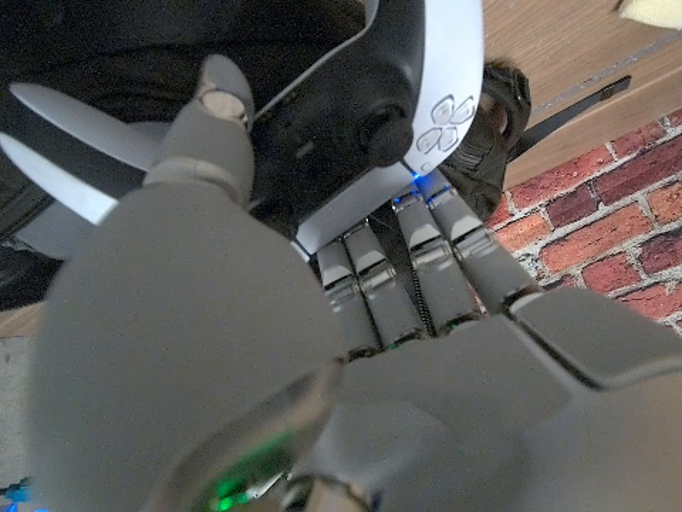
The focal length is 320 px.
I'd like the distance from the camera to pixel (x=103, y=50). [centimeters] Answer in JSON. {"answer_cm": 13.7}
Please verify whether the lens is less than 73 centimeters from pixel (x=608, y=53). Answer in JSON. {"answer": true}
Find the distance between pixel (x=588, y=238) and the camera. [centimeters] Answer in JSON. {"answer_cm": 59.6}
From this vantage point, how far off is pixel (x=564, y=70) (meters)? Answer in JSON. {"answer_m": 0.360}
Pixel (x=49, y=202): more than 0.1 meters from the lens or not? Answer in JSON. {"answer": true}
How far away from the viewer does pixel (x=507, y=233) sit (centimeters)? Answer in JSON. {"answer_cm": 66.4}
